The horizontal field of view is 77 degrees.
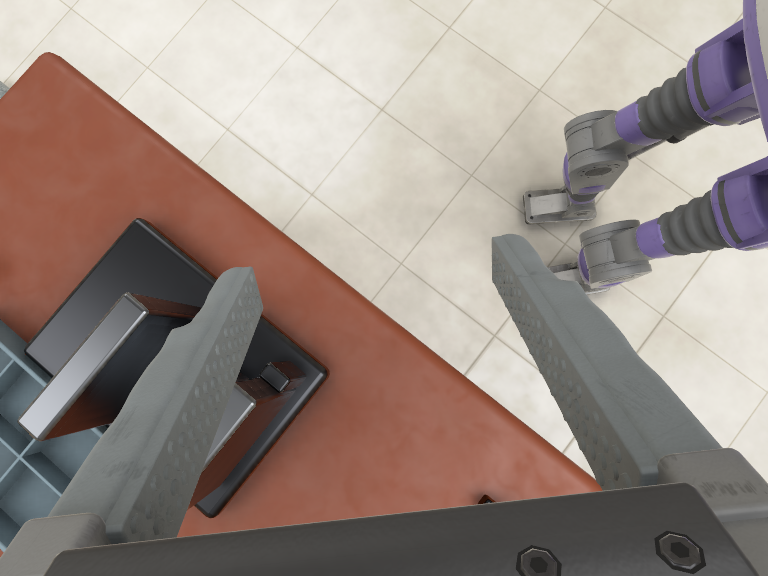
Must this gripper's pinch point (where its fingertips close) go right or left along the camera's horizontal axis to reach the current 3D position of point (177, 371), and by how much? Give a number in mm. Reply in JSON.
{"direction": "left", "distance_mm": 44}

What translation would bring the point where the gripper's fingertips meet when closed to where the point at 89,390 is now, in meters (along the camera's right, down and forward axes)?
(-0.211, 0.080, 0.185)

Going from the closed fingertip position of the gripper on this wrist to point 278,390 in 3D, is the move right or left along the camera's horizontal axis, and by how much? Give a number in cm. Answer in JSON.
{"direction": "left", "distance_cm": 8.3}

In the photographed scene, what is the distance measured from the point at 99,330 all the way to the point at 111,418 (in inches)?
4.37

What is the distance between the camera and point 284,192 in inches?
50.99

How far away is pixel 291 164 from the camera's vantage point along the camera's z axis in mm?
1304

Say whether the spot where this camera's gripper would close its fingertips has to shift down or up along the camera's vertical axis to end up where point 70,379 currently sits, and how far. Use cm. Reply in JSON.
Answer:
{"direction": "down", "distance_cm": 7.0}

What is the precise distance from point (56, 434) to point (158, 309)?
0.374ft

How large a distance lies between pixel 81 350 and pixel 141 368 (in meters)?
0.061

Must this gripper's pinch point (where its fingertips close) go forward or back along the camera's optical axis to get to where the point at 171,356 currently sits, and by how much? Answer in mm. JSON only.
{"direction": "back", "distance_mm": 50}

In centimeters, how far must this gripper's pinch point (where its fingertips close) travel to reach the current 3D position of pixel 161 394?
8.2

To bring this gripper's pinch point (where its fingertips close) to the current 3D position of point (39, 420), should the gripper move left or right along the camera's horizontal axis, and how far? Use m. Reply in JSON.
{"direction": "left", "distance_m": 0.240}

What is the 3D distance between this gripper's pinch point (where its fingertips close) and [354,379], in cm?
34.3

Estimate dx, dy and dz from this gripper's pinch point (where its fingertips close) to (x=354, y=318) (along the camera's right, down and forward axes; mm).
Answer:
(-27, 37, 335)

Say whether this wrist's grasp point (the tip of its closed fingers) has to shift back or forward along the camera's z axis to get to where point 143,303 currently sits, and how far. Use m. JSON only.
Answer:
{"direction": "forward", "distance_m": 0.188}

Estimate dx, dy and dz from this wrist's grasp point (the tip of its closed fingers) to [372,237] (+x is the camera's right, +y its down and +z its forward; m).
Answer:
(-0.027, -0.127, 1.102)

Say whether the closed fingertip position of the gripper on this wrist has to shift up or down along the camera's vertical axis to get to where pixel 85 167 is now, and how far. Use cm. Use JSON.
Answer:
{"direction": "up", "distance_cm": 12.8}

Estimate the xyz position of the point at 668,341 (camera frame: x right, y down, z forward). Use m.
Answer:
(0.707, 0.133, 1.207)

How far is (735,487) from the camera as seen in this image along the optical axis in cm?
6.8

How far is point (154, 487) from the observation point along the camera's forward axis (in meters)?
0.086
